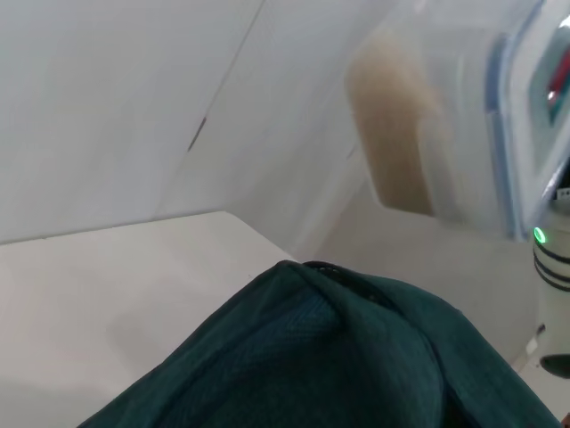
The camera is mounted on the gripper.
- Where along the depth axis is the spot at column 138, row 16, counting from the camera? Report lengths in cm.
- 44.7 centimetres.
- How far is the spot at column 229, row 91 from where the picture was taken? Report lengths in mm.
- 646 millimetres.
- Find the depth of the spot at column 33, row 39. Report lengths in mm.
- 376 millimetres.
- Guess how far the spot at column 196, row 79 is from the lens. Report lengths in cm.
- 57.2 centimetres.
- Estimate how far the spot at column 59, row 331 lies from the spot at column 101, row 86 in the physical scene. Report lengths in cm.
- 20.4 centimetres.
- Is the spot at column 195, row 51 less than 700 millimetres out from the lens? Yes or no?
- Yes.
